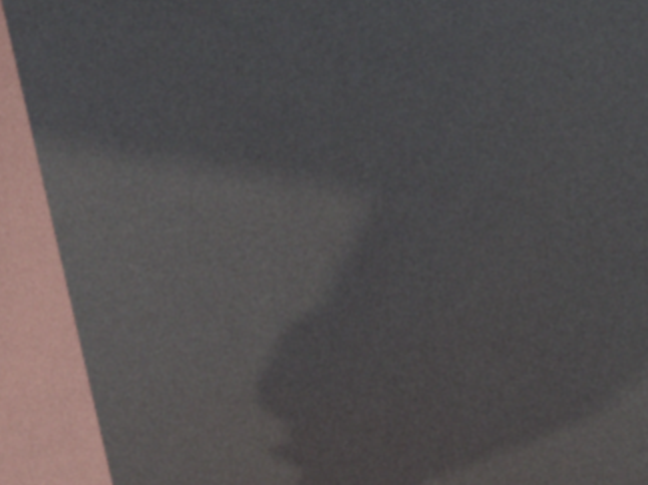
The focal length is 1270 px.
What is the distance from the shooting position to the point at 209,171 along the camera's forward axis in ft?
1.39

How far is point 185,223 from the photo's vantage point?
0.44 metres

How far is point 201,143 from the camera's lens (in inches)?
16.35

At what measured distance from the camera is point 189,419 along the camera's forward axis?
0.51 meters

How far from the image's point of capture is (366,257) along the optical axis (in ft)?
1.44
